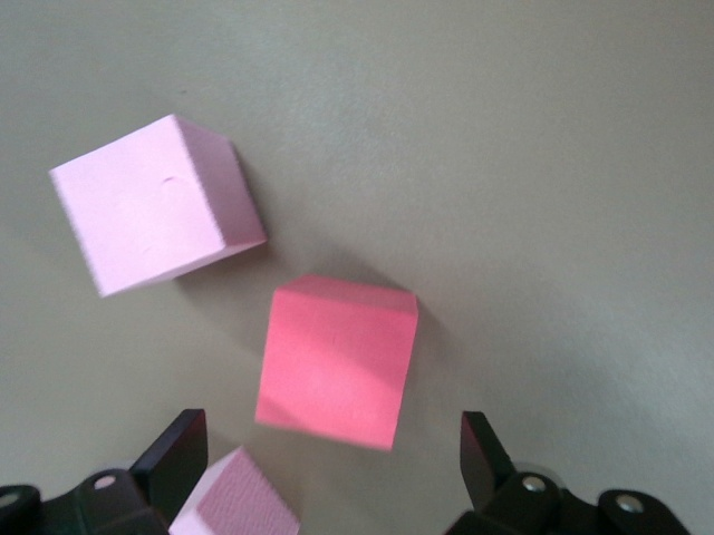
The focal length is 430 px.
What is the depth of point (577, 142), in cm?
21.8
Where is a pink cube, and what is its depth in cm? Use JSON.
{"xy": [160, 206], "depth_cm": 18.4}
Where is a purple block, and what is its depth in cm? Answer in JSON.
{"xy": [234, 501], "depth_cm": 22.5}
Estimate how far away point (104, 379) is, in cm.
26.1
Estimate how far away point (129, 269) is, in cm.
18.9
